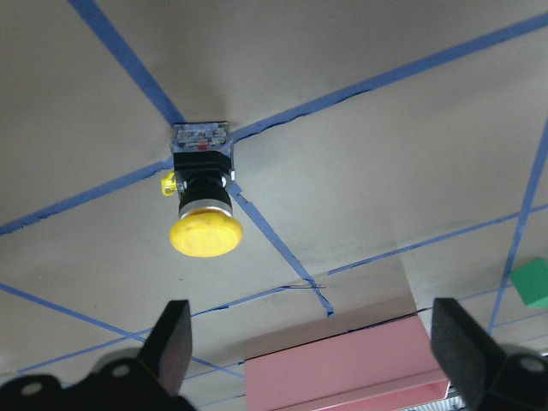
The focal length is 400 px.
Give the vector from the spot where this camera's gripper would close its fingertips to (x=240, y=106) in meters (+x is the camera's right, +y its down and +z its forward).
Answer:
(-0.036, -0.097, 0.080)

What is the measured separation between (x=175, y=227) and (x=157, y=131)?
7.2cm

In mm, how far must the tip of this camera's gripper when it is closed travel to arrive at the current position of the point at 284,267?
265

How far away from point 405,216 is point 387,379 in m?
0.325

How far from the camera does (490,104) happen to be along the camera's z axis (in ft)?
0.893

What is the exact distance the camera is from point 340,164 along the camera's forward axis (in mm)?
298

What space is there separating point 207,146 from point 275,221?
0.125 metres

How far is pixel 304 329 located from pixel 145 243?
333 millimetres

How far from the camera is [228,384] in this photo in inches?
30.91

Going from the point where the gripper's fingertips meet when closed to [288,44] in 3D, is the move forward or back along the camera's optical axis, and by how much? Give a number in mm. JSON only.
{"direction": "forward", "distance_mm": 51}

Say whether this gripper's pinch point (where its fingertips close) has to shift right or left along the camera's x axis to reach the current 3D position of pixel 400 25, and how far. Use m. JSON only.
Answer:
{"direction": "right", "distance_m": 0.052}

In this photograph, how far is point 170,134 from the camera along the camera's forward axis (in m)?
0.248

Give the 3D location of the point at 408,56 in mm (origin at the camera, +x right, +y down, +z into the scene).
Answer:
(73, -84, 228)

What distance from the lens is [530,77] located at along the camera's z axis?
0.257 m

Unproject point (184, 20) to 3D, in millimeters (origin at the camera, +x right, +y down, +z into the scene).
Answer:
(-46, -87, 191)

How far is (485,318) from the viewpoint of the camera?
70.9cm

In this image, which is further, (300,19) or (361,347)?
(361,347)

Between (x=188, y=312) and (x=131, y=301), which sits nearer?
(x=188, y=312)

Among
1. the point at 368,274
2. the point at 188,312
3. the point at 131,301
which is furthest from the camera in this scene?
the point at 368,274

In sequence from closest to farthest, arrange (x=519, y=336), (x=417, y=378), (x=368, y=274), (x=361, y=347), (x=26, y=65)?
(x=26, y=65) < (x=368, y=274) < (x=417, y=378) < (x=361, y=347) < (x=519, y=336)

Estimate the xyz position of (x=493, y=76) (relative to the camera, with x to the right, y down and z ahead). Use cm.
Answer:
(13.4, -8.0, 25.1)

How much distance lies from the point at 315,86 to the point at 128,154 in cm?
12.5

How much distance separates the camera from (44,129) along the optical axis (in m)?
0.229

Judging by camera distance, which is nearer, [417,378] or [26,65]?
[26,65]

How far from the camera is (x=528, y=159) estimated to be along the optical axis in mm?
333

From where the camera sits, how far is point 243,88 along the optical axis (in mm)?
229

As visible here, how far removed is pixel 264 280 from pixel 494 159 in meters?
0.253
